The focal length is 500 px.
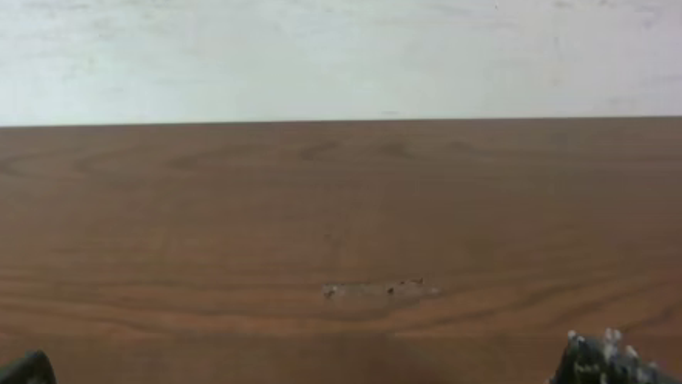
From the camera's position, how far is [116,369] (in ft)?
0.932

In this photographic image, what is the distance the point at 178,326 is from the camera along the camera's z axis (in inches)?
12.45

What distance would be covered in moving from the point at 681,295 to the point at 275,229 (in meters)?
0.297

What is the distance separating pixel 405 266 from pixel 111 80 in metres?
0.416

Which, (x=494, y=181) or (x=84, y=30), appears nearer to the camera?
(x=494, y=181)

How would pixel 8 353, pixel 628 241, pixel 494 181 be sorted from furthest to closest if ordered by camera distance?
1. pixel 494 181
2. pixel 628 241
3. pixel 8 353

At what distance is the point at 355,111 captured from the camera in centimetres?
61.5

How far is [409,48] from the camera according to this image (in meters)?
0.583

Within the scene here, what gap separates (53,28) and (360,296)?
1.528 ft

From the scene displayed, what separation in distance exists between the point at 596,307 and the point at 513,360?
0.083m

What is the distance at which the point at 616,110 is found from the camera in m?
0.641

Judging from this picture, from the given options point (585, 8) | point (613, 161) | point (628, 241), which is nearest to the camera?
point (628, 241)

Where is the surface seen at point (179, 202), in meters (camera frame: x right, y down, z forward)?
(-0.147, 0.010, 0.445)

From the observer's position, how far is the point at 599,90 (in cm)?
62.7

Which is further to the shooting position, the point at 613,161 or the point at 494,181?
the point at 613,161

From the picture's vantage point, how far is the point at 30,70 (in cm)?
56.0

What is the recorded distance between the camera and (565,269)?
1.263ft

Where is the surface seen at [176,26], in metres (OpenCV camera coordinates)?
(-0.184, -0.184, 0.550)

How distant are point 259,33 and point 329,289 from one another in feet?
1.089

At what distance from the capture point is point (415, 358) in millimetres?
304

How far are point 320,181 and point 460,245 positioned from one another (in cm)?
15.0

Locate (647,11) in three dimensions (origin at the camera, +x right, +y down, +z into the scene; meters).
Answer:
(0.332, -0.196, 0.587)

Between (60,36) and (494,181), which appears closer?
(494,181)
